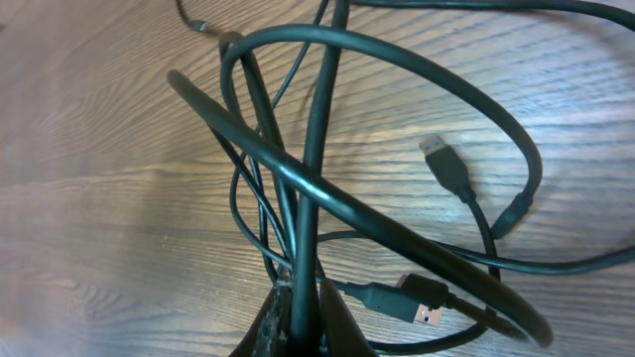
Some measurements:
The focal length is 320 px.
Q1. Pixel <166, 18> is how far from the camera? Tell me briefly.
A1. Seen from the camera, pixel <166, 18> lies at a depth of 37.1 cm.

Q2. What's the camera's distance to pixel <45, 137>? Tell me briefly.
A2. Relative to the camera, pixel <45, 137> sits at a depth of 58.7 cm.

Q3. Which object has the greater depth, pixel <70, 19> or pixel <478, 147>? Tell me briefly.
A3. Of pixel <70, 19> and pixel <478, 147>, the camera is farther from pixel <70, 19>.

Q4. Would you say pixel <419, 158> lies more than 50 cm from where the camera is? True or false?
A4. False

